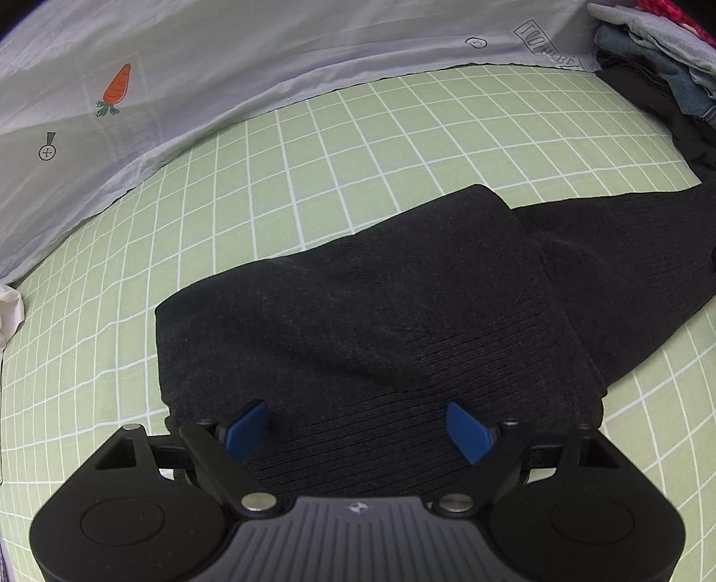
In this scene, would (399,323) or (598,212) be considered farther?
(598,212)

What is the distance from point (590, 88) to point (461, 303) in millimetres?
407

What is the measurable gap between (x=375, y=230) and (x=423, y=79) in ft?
0.850

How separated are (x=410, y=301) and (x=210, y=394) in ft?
0.392

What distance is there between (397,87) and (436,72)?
0.062 meters

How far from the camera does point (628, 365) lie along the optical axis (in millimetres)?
155

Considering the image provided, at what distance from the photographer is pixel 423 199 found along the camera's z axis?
23.8cm

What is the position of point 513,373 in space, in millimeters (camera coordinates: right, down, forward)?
(78, 23, 153)

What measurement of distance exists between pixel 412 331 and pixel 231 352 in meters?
0.100

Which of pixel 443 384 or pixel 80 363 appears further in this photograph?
pixel 80 363

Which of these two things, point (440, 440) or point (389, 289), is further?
point (389, 289)

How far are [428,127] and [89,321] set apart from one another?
1.275 ft

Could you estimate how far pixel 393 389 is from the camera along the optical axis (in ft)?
0.513

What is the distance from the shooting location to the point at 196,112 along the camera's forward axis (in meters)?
0.316

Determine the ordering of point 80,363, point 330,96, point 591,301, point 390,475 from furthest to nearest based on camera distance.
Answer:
1. point 330,96
2. point 80,363
3. point 591,301
4. point 390,475

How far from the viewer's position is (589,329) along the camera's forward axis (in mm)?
161

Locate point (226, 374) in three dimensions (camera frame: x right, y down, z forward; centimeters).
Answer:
(-7.2, 2.6, 17.3)

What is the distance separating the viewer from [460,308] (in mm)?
167

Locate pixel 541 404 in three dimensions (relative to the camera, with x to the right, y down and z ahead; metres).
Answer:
(0.091, 0.038, 0.145)

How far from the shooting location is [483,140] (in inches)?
9.92

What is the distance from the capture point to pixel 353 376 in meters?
0.161

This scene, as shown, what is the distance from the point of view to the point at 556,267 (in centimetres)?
18.1

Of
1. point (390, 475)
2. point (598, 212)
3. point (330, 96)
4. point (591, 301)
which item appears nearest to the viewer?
point (390, 475)
